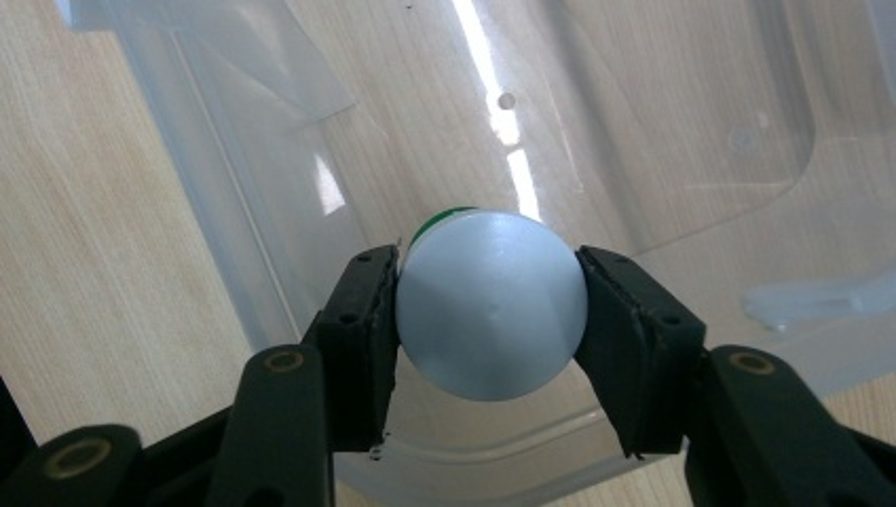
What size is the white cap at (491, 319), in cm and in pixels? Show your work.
True size ≈ 3.7 cm
Edges: (491, 212), (491, 400)
Size in pixels = 400 - 212 = 188 px
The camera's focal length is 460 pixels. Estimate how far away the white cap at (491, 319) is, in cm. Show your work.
Distance = focal length · true size / size in pixels = 460 · 3.7 / 188 = 9.1 cm
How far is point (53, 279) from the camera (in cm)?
17.1
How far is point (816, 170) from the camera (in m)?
0.173
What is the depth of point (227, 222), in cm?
17.0
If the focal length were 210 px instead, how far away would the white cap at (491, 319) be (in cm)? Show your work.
Distance = focal length · true size / size in pixels = 210 · 3.7 / 188 = 4.1 cm
